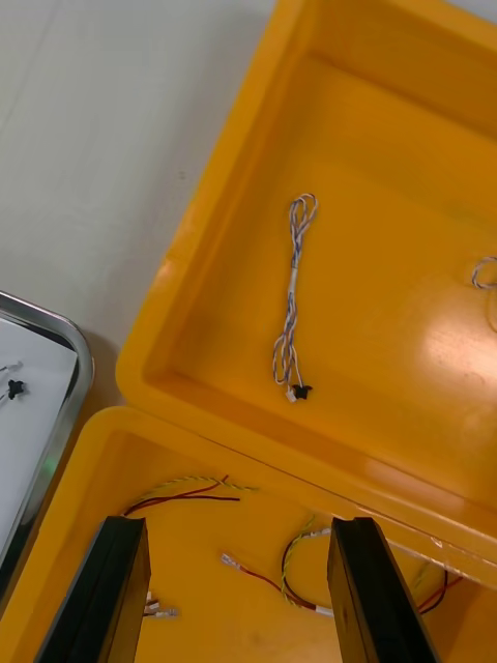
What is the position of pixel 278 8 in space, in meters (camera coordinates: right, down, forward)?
(0.023, -0.196, 0.245)

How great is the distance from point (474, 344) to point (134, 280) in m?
0.270

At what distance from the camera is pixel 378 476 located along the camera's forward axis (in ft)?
0.914

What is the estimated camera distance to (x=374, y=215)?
0.315 m

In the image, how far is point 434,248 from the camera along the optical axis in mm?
316

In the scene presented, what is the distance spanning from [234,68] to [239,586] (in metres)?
0.402

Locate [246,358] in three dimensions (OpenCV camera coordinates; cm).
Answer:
(0.6, 2.1, 31.4)

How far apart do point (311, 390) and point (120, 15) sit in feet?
1.061

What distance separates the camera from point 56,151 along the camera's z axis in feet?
1.021

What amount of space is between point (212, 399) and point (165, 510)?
102 millimetres

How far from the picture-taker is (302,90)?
31.3 cm

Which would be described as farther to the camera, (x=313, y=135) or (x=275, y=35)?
(x=313, y=135)

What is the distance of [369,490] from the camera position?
254mm

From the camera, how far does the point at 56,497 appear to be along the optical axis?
248 mm

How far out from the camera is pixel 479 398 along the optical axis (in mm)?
319

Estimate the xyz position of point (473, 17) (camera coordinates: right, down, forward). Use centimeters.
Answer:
(14.6, -19.7, 25.3)

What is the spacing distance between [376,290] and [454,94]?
15.2cm

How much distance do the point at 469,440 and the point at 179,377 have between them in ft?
0.761

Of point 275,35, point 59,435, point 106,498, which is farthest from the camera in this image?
point 106,498

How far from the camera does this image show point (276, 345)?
313 mm

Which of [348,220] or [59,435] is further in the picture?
[348,220]

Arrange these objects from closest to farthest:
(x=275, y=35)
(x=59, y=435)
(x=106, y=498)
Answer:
(x=275, y=35) → (x=59, y=435) → (x=106, y=498)
